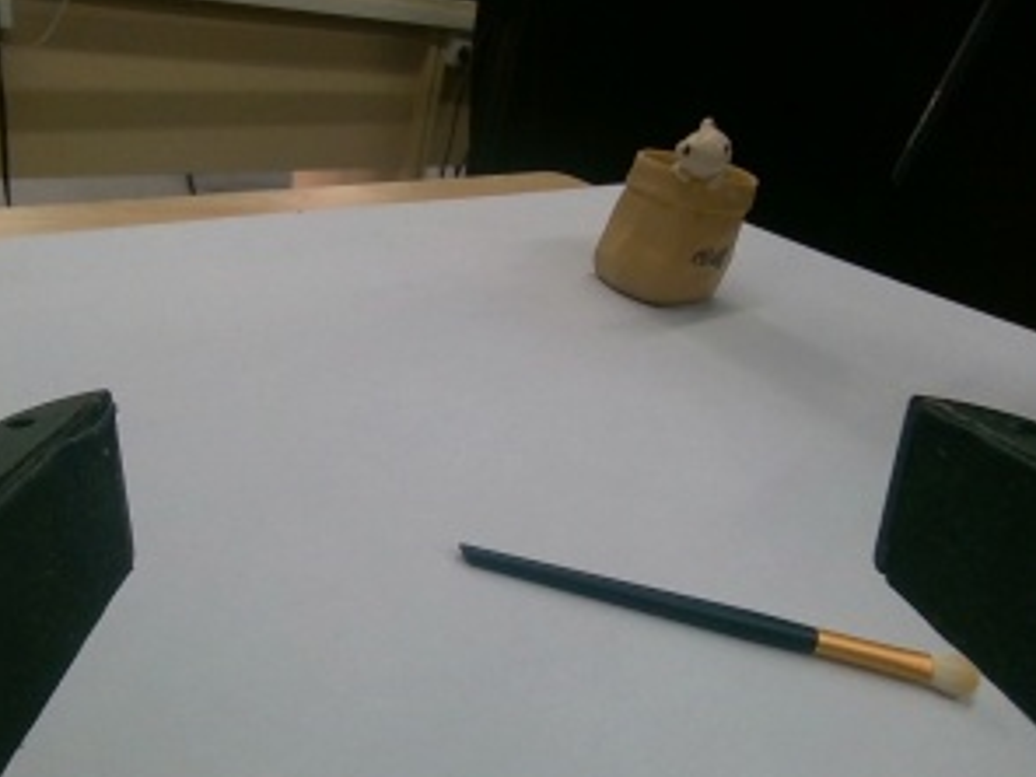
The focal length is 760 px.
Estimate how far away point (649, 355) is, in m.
0.396
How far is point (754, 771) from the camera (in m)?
0.190
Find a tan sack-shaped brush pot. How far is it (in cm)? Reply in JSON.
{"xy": [666, 239], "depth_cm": 43.8}
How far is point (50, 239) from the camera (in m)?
0.391
